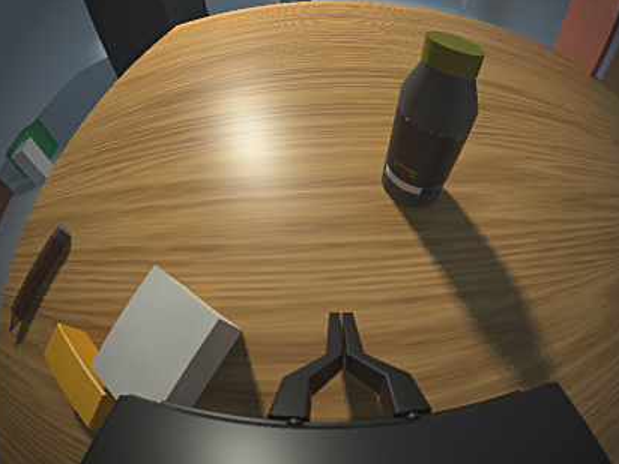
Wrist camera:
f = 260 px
Of the pair the marker at pixel (38, 274) and the bottle at pixel (431, 119), the one farther out is the marker.
Measured in 3D, the distance from the marker at pixel (38, 274) to the bottle at pixel (431, 119) is thirty-two centimetres.
From the viewpoint of this photo, the surface at (325, 24) is thirty-eight centimetres away.
The depth of the surface at (263, 132) exceeds that of the surface at (376, 262) by seven centimetres.
The depth of the block at pixel (78, 374) is ten centimetres.
The distance from the camera to the surface at (299, 78) is twenty-seven centimetres.
Looking through the camera, the surface at (302, 263) is about sixteen centimetres away.
